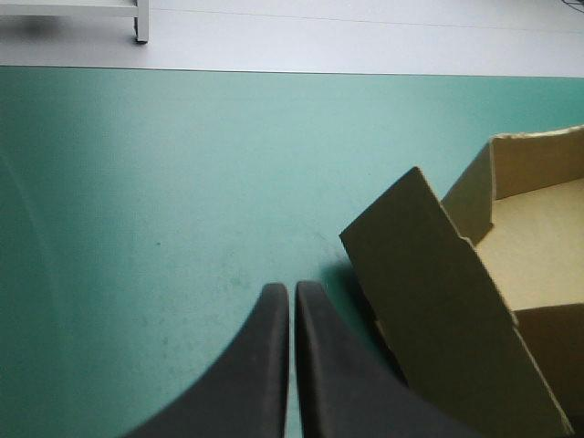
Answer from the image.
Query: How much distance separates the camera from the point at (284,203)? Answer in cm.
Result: 44.0 centimeters
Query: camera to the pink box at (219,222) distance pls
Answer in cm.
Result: I can't tell, because I don't see any pink box.
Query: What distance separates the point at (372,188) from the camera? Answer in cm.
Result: 48.2 centimeters
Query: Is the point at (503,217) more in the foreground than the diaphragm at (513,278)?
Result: I can't find the diaphragm in this picture.
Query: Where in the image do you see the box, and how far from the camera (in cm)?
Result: (456,301), 28.7 centimeters
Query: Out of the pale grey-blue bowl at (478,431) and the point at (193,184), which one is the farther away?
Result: No pale grey-blue bowl in view, so I can't say.
